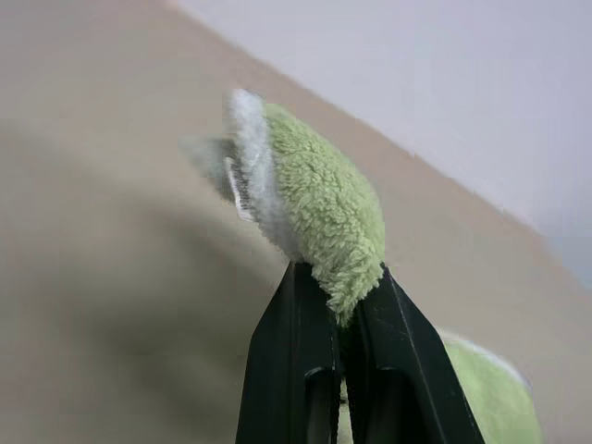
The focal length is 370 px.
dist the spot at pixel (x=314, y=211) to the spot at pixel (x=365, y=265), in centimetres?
roughly 1.5 cm
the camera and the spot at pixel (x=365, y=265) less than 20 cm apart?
Yes.
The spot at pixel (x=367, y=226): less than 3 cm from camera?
No.
